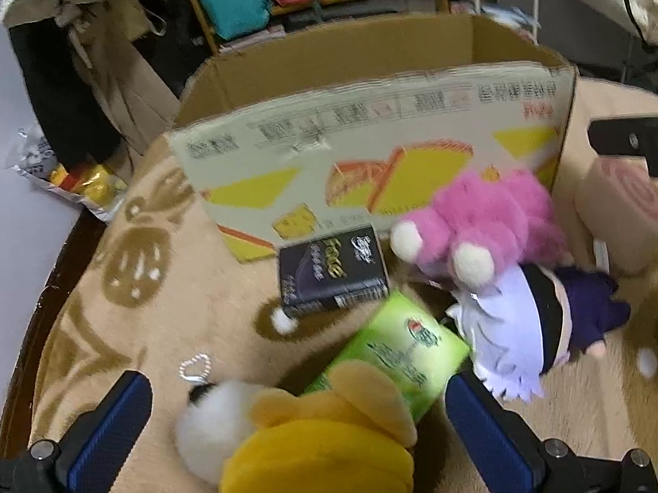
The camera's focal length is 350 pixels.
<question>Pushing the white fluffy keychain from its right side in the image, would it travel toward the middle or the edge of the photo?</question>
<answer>The edge.</answer>
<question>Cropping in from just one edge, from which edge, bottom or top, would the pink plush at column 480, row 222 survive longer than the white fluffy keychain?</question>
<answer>Bottom.</answer>
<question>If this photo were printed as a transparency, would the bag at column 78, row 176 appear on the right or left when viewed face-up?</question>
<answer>Left.</answer>
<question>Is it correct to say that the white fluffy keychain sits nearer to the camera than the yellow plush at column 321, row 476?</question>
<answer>No.</answer>
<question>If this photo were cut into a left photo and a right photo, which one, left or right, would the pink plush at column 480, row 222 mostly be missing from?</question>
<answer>Left.</answer>
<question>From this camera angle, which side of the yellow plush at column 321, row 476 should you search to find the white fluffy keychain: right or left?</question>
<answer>Left.</answer>
